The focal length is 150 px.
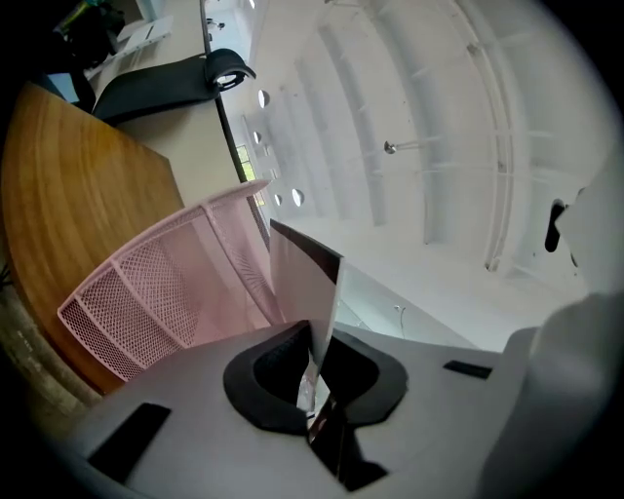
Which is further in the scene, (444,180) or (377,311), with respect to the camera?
(377,311)

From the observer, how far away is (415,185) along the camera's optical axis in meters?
2.095

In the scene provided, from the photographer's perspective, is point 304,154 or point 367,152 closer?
point 367,152

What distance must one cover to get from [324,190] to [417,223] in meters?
3.170

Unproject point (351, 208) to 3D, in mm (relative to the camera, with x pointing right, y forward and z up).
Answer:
(1113, 4163, 1182)

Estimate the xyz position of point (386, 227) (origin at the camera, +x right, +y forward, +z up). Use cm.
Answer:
(178.6, 337.2, 50.9)

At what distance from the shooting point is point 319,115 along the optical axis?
3333 mm

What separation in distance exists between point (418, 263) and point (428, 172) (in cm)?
146.3

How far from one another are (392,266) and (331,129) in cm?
377.8

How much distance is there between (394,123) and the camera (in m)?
2.018

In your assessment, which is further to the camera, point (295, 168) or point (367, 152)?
point (295, 168)

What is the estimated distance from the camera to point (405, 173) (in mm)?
2344

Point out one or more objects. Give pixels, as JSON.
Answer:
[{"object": "notebook", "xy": [302, 287]}, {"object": "pink mesh wall", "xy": [146, 292]}]

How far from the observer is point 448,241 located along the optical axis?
6.684ft

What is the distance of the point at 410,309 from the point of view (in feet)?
5.084

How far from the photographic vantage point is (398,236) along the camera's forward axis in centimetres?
289.3

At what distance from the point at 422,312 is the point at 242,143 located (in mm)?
8184

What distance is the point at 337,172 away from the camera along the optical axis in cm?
391.9
